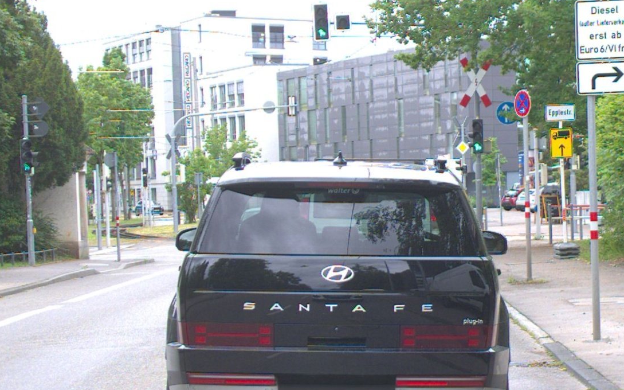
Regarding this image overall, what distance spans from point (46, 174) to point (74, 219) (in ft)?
26.3

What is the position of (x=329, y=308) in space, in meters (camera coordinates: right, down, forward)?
(0.09, 0.56, 9.73)

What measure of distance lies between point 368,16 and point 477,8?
680cm

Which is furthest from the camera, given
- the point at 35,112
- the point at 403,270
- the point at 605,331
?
the point at 35,112

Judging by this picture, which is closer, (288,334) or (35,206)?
(288,334)

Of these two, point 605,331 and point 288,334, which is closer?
point 288,334

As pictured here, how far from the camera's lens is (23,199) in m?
54.3

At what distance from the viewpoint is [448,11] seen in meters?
46.1

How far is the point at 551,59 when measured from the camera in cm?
4363

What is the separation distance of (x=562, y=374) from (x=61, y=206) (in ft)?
137

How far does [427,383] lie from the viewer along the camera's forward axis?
9.71 metres

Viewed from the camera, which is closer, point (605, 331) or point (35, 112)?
point (605, 331)

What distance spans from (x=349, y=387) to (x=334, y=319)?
351 mm

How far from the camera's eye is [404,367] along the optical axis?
9.69m

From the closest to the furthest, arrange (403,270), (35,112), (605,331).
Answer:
(403,270)
(605,331)
(35,112)

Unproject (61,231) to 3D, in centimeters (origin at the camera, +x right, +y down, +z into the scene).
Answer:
(-699, 102, 5509)

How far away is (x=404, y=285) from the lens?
9665mm

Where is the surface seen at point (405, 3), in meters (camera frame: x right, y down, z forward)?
(2.15, -4.37, 45.08)

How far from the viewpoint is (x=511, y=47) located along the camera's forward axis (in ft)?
140

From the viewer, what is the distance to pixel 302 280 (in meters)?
9.73

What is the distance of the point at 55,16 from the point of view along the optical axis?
45.2 metres

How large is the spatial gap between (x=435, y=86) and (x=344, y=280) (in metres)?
40.2

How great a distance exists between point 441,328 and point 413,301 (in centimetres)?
19
